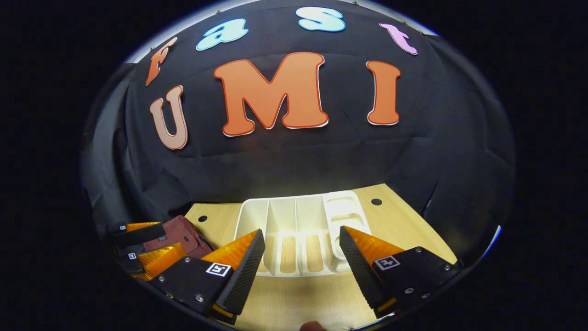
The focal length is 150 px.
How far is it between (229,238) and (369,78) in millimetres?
834

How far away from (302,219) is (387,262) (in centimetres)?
42.2

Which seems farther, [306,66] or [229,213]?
[229,213]

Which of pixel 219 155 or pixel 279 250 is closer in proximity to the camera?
pixel 279 250

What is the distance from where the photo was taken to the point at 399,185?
0.672 meters

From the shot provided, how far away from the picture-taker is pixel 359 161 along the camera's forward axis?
56.4 cm

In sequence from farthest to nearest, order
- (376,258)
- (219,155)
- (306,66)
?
(219,155), (306,66), (376,258)

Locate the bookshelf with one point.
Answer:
(298, 225)

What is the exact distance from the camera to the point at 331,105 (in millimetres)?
415

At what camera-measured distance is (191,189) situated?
60.0cm

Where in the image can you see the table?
[413, 234]

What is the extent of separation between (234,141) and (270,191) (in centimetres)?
29.0

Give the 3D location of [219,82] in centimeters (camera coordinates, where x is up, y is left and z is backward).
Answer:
(32.4, 24.5, -35.6)

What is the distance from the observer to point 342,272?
0.301m

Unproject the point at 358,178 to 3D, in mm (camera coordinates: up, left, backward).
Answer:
(-46, -294, -637)

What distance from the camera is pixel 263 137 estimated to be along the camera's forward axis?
47.7 cm

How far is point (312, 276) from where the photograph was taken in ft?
1.006

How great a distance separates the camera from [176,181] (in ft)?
1.822

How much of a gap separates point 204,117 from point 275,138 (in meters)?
0.280

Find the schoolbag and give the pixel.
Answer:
(177, 232)
